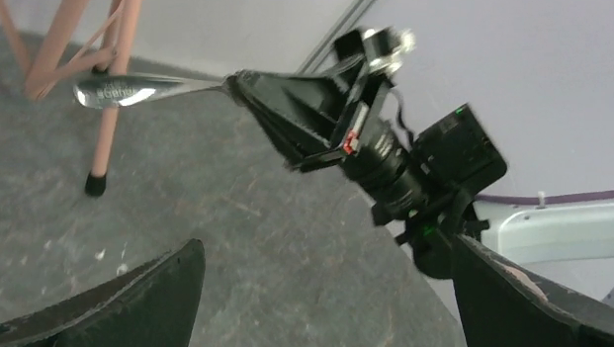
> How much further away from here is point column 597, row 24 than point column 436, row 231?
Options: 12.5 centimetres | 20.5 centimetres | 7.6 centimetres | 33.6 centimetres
33.6 centimetres
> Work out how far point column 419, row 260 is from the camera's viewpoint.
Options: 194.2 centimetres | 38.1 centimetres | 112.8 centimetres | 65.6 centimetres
38.1 centimetres
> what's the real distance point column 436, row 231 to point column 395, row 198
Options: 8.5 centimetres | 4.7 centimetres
4.7 centimetres
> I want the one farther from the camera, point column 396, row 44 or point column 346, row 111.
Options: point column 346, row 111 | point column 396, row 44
point column 396, row 44
